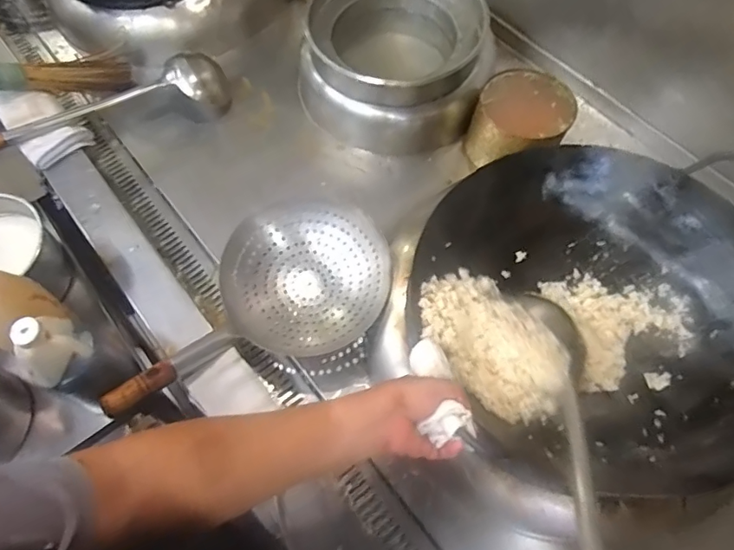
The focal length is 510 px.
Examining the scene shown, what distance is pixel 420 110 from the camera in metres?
0.92

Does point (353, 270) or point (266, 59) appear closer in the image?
point (353, 270)

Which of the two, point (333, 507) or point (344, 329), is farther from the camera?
point (344, 329)

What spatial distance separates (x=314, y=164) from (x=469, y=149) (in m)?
0.28

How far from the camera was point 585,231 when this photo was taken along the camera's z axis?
0.77 meters

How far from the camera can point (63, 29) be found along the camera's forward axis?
1064 millimetres

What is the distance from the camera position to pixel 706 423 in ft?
2.02

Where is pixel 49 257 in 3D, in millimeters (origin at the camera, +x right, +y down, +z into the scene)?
(-489, -27, 752)

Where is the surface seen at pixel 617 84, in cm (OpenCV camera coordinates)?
(46.1, -35.4, 100.3)

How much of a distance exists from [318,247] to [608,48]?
649mm

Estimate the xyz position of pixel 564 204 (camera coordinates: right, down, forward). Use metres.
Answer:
(0.281, -0.101, 0.768)

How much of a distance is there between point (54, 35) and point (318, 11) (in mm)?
585

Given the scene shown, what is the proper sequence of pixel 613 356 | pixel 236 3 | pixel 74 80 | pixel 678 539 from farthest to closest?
pixel 236 3 → pixel 74 80 → pixel 678 539 → pixel 613 356

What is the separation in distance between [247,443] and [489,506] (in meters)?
0.41

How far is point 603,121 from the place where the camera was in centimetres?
103.5

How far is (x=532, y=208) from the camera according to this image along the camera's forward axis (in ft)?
2.51

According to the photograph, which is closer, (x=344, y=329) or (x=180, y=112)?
(x=344, y=329)

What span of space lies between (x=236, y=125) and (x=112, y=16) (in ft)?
1.12

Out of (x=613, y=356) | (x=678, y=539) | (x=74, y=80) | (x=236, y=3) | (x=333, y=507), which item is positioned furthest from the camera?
(x=236, y=3)

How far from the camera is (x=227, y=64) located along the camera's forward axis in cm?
107.3

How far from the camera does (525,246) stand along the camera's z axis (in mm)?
766

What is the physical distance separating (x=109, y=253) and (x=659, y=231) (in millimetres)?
803

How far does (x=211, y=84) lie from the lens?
959 mm
